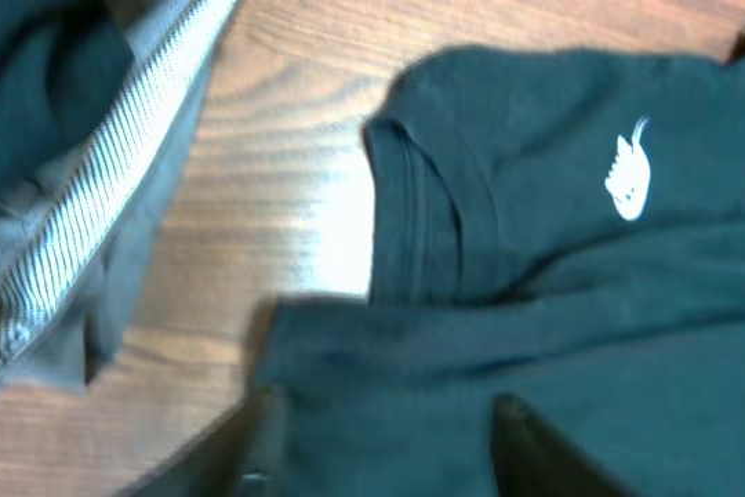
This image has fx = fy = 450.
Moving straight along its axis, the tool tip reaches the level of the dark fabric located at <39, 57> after 3 cm.
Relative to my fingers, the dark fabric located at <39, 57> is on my left.
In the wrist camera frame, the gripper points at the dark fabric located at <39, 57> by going up.
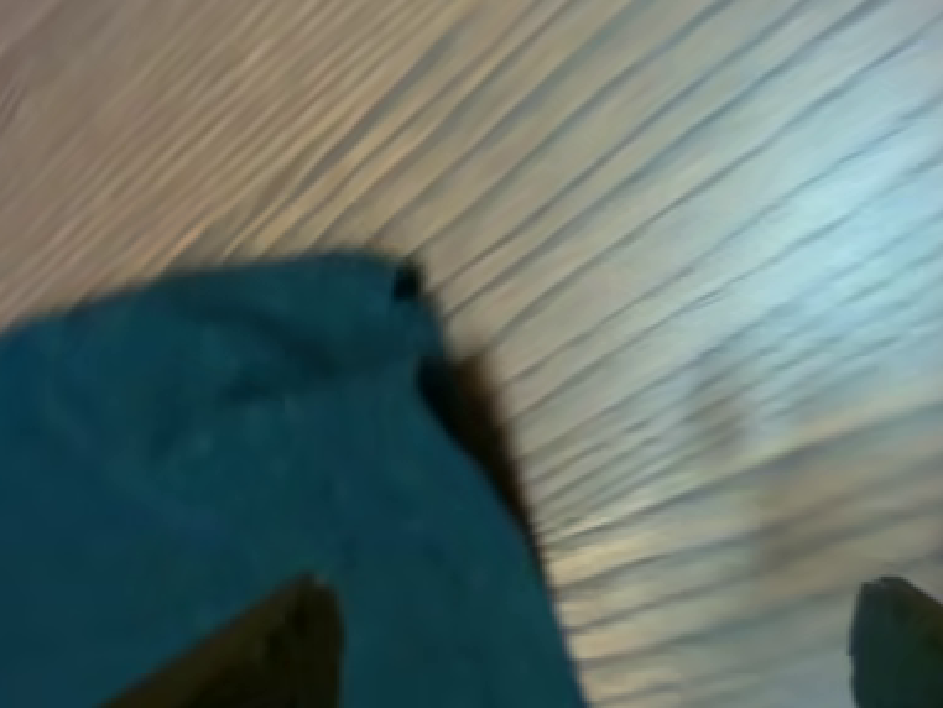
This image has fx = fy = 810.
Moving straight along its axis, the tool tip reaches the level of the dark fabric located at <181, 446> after 12 cm.
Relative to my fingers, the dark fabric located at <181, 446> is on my left.
